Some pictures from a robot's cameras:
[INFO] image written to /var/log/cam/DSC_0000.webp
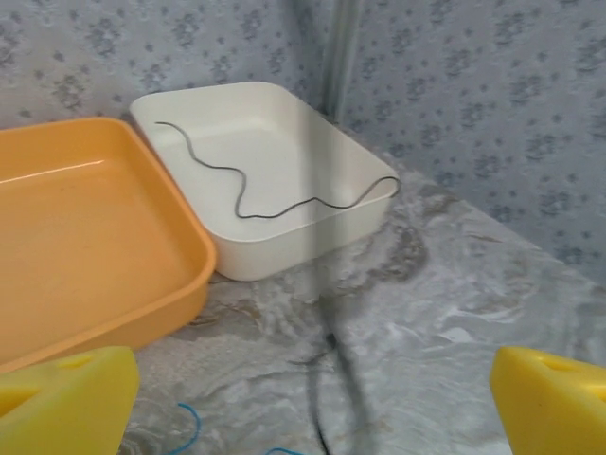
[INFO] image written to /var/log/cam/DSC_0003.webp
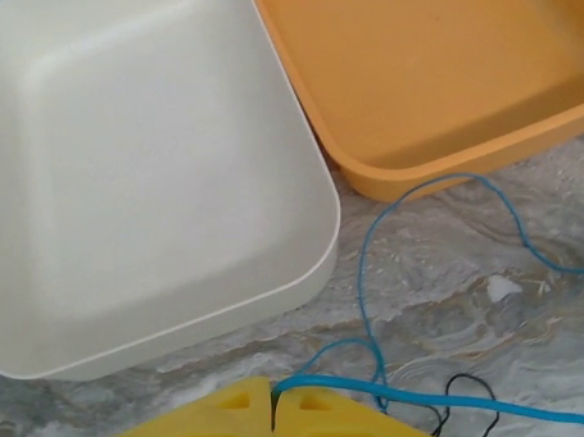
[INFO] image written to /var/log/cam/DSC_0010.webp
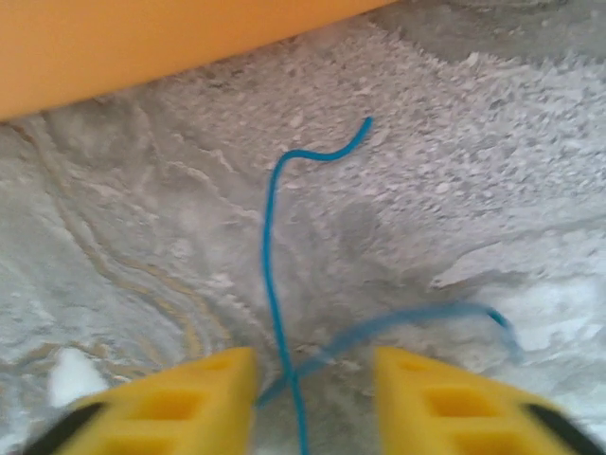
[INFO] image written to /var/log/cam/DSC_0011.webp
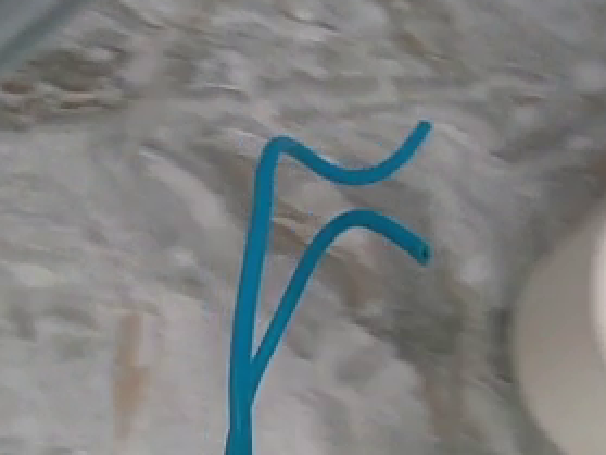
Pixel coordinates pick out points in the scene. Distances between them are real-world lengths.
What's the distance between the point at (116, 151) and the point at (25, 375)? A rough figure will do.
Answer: ~90 millimetres
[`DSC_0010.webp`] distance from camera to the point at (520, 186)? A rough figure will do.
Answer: ~88 millimetres
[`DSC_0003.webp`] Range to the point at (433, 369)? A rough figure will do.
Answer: ~338 millimetres
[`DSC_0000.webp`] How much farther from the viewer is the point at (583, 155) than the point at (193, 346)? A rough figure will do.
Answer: ~152 millimetres
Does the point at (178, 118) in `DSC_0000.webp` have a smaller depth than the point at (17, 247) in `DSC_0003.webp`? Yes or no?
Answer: no
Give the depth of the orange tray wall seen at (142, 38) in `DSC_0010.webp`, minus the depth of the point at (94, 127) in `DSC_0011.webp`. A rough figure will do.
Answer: -244 millimetres
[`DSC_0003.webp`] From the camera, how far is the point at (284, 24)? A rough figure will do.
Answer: ~472 millimetres
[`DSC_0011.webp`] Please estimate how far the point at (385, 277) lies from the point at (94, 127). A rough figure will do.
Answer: ~123 millimetres
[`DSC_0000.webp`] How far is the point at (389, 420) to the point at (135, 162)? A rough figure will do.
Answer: ~427 millimetres
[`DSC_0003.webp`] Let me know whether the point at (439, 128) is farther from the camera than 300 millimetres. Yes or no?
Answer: yes
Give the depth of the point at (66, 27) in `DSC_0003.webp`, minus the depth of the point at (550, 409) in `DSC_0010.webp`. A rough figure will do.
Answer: 426 millimetres
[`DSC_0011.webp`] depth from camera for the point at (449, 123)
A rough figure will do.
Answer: ~355 millimetres
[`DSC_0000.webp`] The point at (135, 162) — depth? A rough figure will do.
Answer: ~490 millimetres
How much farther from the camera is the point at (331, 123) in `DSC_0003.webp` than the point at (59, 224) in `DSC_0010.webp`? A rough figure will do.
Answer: 303 millimetres
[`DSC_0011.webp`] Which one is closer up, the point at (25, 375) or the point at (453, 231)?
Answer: the point at (25, 375)
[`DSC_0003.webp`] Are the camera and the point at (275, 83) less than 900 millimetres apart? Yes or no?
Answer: yes
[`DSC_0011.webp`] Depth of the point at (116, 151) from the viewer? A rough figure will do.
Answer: ~317 millimetres
